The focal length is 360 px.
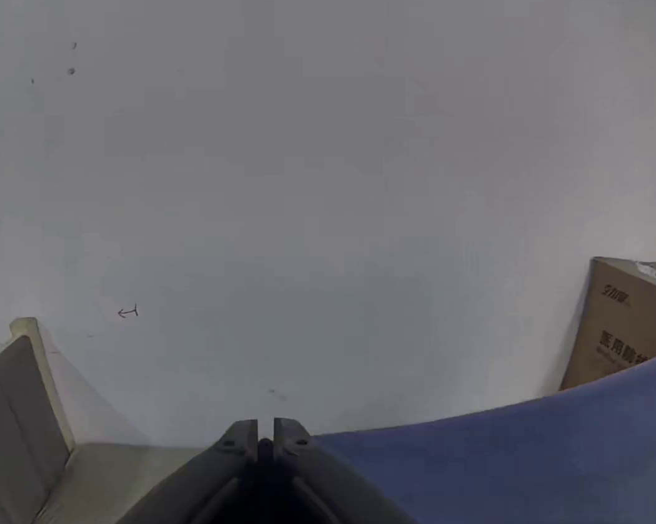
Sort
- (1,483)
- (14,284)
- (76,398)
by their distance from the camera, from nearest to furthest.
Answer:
(1,483) → (14,284) → (76,398)

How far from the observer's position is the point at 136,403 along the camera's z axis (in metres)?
0.742

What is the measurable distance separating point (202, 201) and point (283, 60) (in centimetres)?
32.3

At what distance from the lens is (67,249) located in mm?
624

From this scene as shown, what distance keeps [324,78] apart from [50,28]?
2.002ft

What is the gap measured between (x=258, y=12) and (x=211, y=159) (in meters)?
0.319

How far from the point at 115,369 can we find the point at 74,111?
59.8cm

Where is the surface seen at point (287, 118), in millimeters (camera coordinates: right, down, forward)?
(-71, -279, 651)

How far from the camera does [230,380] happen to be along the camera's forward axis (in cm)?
77.0

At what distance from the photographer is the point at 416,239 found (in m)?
0.763

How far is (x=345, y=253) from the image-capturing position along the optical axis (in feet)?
2.431

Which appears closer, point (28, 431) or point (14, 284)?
point (28, 431)

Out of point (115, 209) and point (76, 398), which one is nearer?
point (115, 209)

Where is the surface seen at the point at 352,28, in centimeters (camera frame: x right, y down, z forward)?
(6.7, -47.1, 62.5)

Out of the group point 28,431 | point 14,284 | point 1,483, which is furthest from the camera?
point 14,284

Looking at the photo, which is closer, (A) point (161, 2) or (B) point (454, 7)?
(A) point (161, 2)

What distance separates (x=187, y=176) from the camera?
2.106ft

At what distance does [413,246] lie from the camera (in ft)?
2.512

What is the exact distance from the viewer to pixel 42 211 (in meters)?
0.592

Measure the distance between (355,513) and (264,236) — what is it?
66.1 centimetres

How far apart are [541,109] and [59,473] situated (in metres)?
1.498

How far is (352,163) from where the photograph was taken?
0.697 meters

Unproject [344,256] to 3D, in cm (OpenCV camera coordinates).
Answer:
(3.5, -1.1, 74.2)
